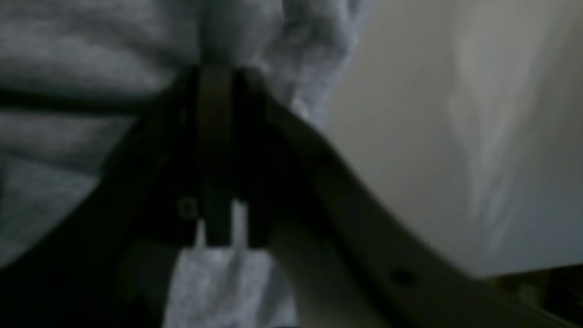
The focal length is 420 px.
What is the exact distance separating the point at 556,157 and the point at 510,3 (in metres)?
0.15

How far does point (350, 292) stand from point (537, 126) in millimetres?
329

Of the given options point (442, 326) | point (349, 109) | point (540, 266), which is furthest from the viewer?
point (540, 266)

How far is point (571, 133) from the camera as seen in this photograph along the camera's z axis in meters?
0.38

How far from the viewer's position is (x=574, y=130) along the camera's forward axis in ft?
1.24

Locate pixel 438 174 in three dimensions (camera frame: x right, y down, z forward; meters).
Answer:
(0.091, 0.006, 0.284)

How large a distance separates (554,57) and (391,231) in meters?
0.33

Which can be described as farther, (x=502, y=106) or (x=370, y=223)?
(x=502, y=106)

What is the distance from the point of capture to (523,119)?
327mm

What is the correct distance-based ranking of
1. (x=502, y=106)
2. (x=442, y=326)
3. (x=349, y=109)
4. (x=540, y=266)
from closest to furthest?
(x=442, y=326)
(x=349, y=109)
(x=502, y=106)
(x=540, y=266)

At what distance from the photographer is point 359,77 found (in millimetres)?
221

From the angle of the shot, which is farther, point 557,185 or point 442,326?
point 557,185

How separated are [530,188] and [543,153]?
29 millimetres

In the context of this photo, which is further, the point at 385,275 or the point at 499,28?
the point at 499,28

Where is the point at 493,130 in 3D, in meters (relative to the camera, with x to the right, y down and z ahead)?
(0.134, -0.024, 0.308)

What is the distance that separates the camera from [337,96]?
0.22 metres

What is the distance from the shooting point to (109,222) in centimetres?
6.5

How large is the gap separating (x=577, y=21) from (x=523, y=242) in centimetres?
17.4

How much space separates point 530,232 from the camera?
375 mm

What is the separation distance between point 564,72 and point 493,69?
9.3cm

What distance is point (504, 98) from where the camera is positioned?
0.30m

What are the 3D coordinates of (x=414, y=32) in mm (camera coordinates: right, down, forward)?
(65, -72, 236)

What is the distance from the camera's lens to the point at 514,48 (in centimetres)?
29.7
